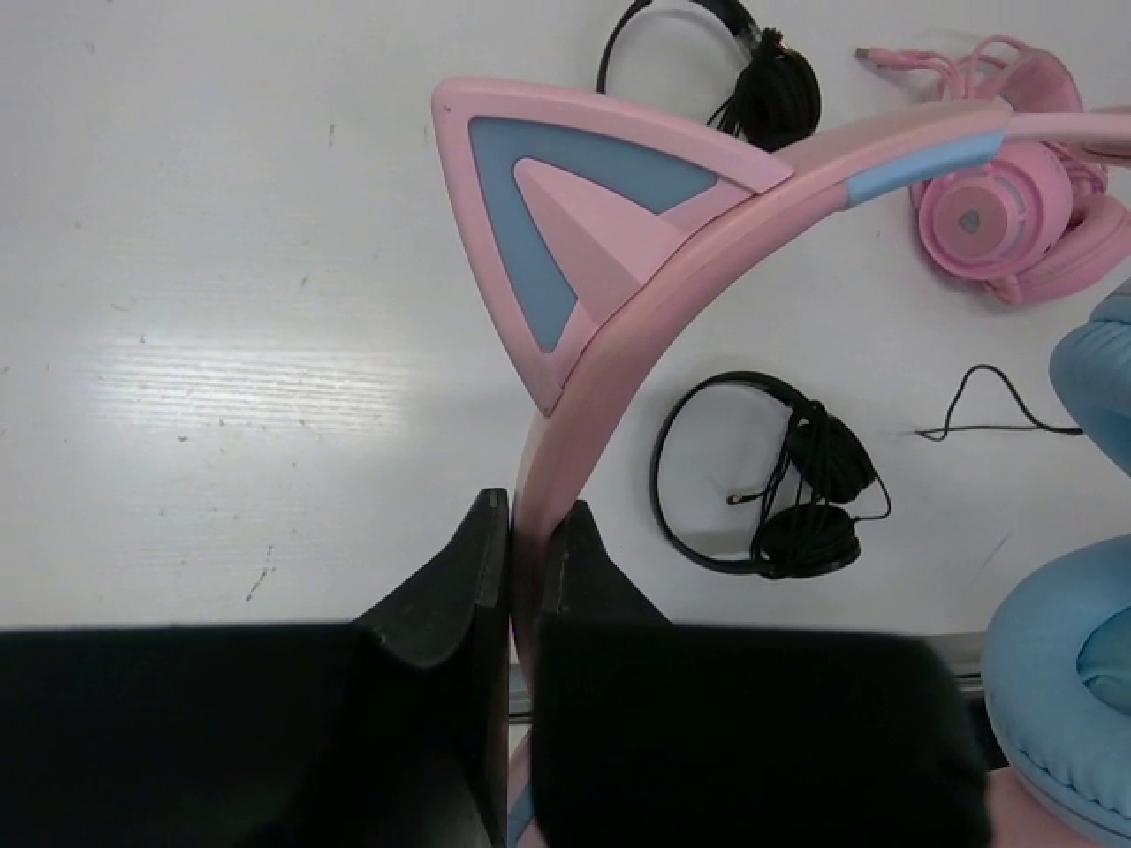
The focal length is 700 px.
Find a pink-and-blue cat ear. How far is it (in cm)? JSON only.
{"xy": [578, 189], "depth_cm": 10.7}
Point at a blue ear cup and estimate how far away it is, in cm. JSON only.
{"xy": [1057, 636], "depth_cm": 16.4}
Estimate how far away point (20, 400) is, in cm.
42.8
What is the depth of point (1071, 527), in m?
0.626
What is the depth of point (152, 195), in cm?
44.7
